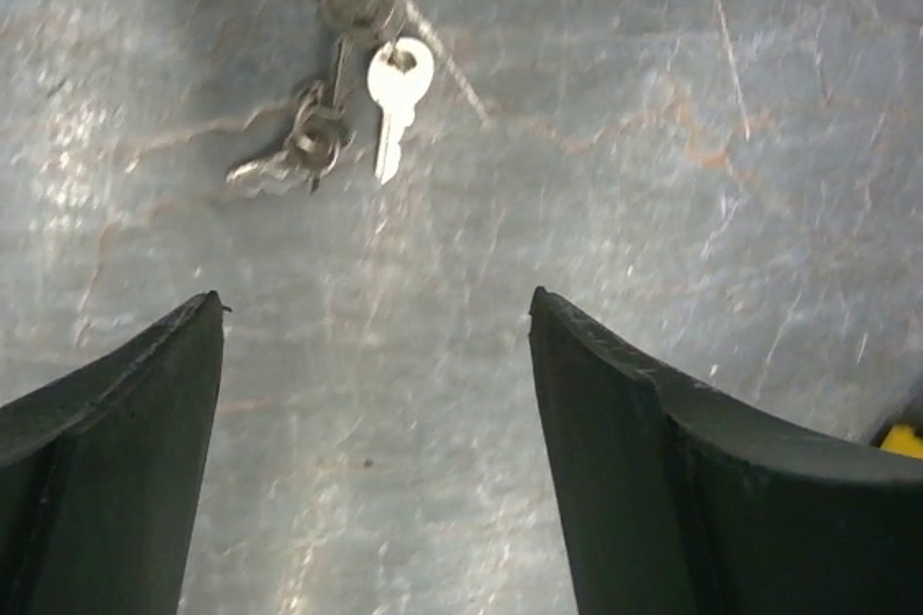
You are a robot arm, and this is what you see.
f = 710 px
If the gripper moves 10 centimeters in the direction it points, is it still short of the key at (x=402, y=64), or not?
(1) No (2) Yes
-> 1
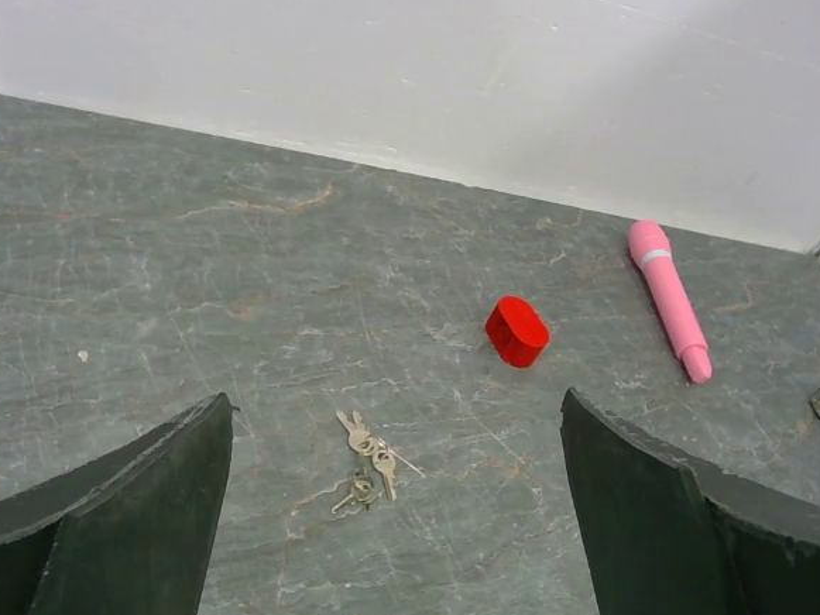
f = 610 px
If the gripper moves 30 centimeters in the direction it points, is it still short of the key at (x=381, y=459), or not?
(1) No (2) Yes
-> 1
